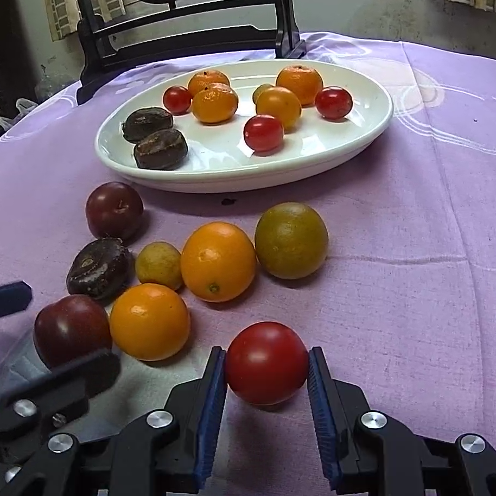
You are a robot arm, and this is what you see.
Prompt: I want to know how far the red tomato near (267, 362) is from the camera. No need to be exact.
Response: About 0.11 m.

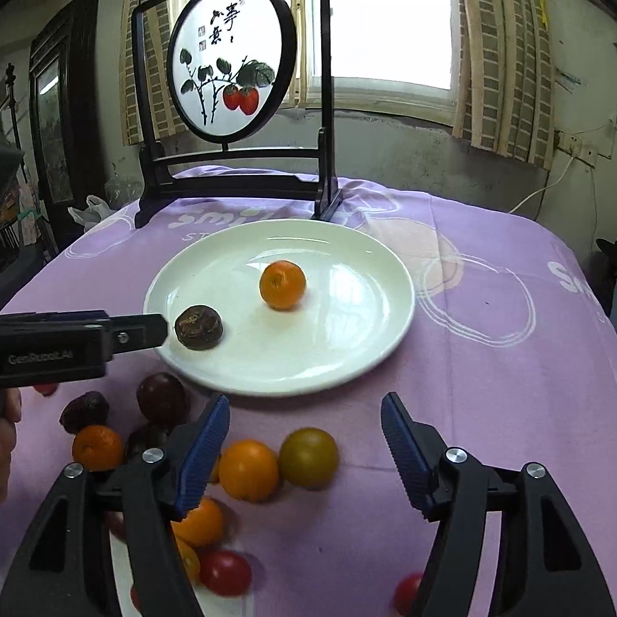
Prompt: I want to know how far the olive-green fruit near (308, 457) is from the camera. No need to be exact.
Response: About 0.15 m.

